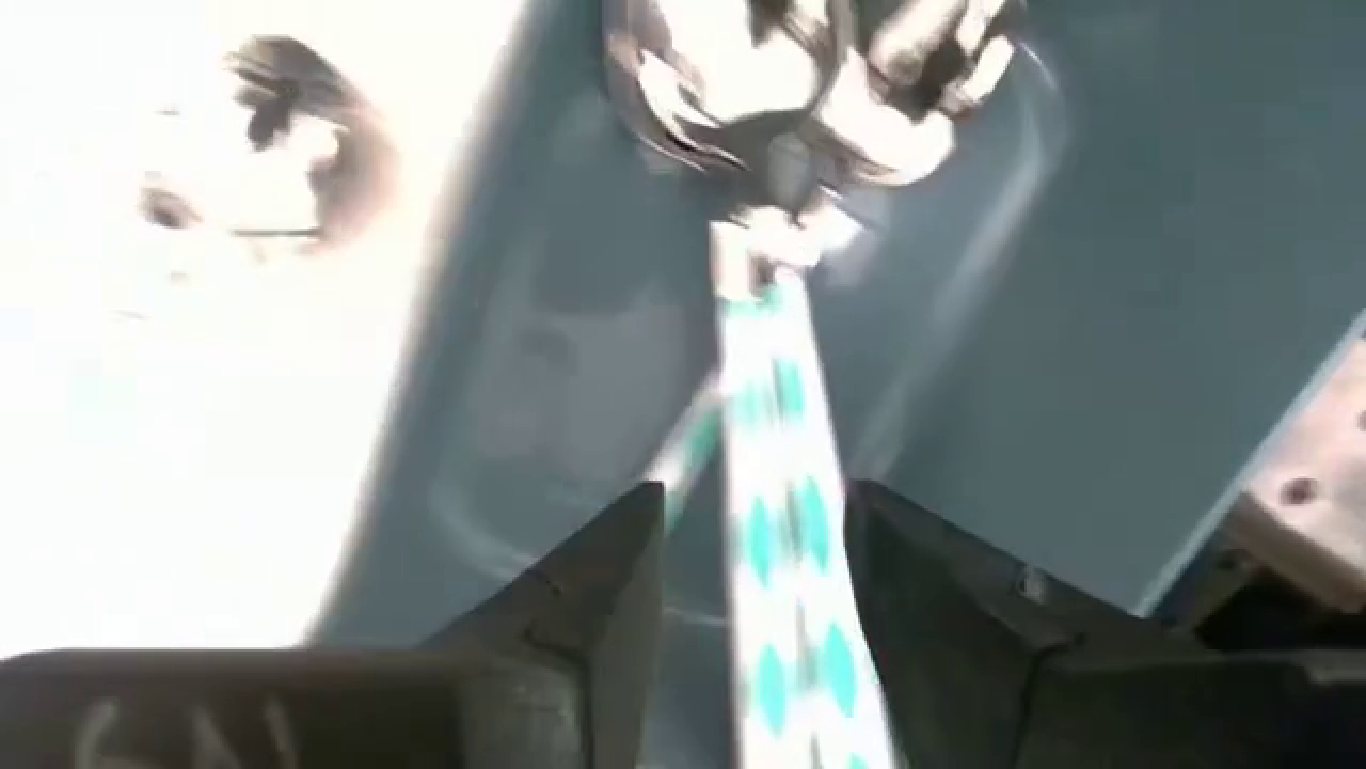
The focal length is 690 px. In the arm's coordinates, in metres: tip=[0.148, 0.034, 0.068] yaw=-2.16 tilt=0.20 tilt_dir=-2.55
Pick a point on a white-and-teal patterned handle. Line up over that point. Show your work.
White-and-teal patterned handle: at (773, 428)
Going straight down, the gripper lands at: (671, 334)
Error right in the picture ≈ 0.017 m
Error up in the picture ≈ -0.011 m
Picture right, in the arm's axes = (cos(yaw), sin(yaw)) = (cos(-2.16), sin(-2.16)) = (-0.556, -0.831)
Picture up, in the arm's axes = (-sin(yaw), cos(yaw)) = (0.831, -0.556)
Move = error right × picture right + error up × picture up = 0.017 × (-0.556, -0.831) + (-0.011) × (0.831, -0.556) = (-0.019, -0.008) m
Goal = tip + move = (0.148, 0.034) + (-0.019, -0.008) = (0.129, 0.026) m
Distance to move = √((-0.019)² + (-0.008)²) = 0.021 m
Lined up to begin with (within 0.02 m)? 0.021 ≥ 0.02, so no
